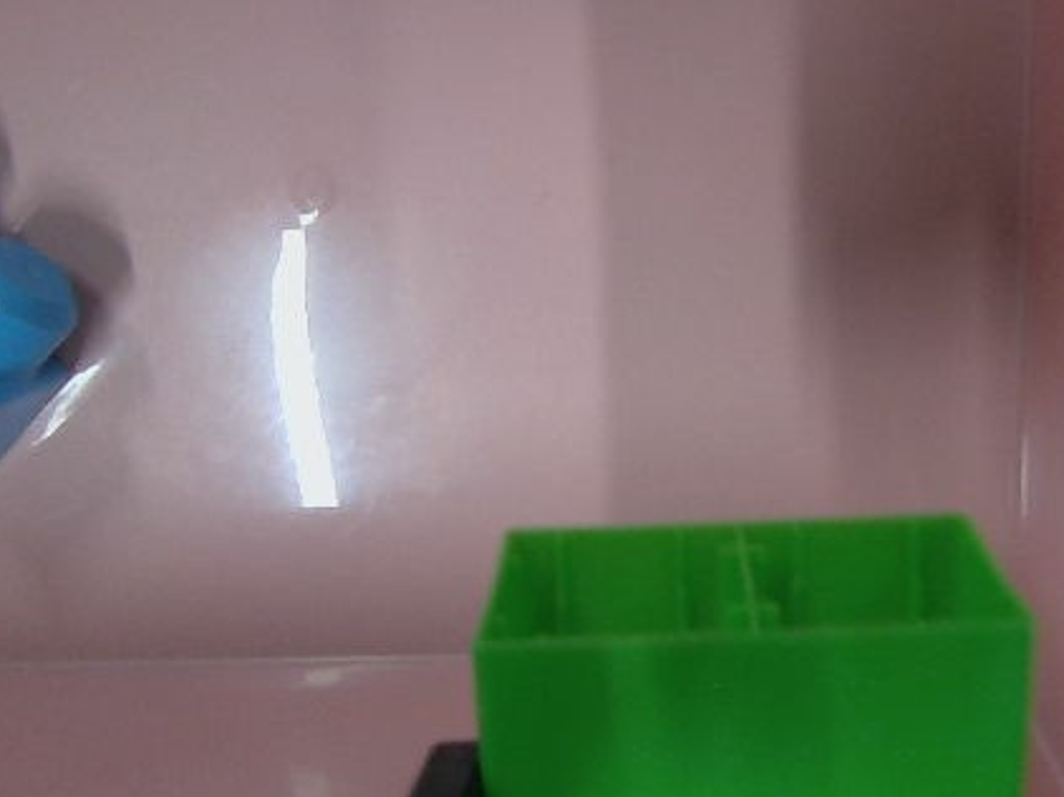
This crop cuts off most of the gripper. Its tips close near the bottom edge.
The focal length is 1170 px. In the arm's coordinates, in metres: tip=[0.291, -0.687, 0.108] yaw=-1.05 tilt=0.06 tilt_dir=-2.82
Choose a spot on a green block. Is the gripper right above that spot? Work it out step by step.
Green block: pixel (740, 712)
Spot straight below the gripper: (784, 780)
Error right in the image ≈ -0.006 m
Error up in the image ≈ 0.020 m
Image right, in the arm's axes = (cos(yaw), sin(yaw)) = (cos(-1.05), sin(-1.05)) = (0.498, -0.867)
Image up, in the arm's axes = (-sin(yaw), cos(yaw)) = (0.867, 0.498)
Move = error right × image right + error up × image up = -0.006 × (0.498, -0.867) + 0.020 × (0.867, 0.498) = (0.014, 0.015) m
Target = tip + move = (0.291, -0.687) + (0.014, 0.015) = (0.305, -0.672) m
Distance to move = √(0.014² + 0.015²) = 0.021 m
Lined up (within 0.02 m)? 0.021 ≥ 0.02, so no
